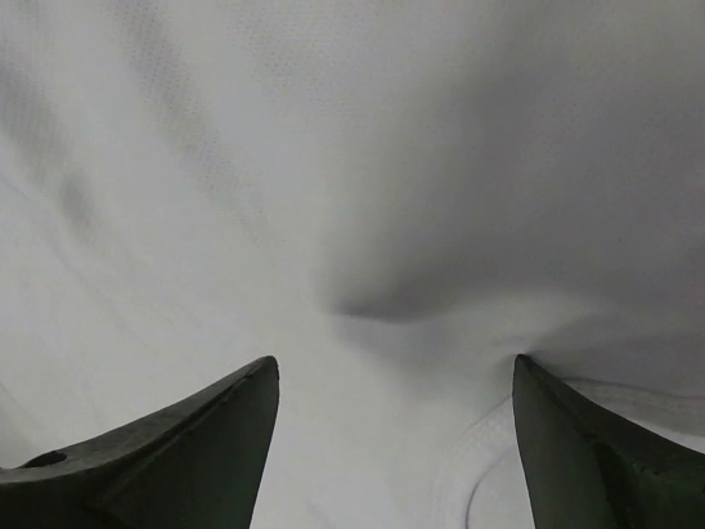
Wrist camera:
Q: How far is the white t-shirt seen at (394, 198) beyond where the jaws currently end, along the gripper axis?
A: About 0.8 inches.
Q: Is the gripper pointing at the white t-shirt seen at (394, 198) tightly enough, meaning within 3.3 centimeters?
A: Nope.
